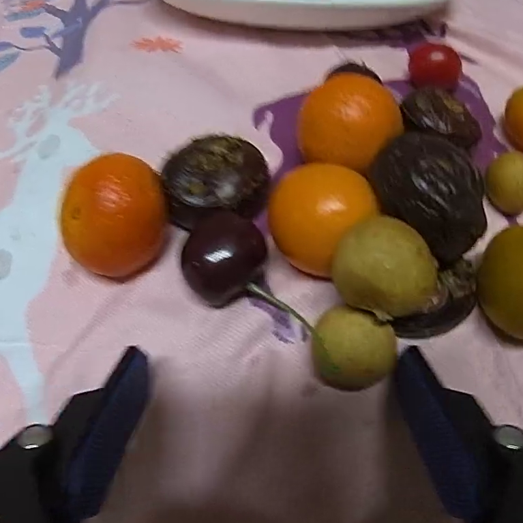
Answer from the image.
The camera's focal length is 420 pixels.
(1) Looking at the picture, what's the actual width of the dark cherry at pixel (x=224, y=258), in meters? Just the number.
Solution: 0.03
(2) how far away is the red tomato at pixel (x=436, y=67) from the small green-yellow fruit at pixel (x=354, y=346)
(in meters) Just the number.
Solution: 0.17
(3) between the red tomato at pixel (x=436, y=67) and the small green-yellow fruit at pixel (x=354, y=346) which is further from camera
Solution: red tomato
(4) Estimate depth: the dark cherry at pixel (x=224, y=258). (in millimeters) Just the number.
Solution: 130
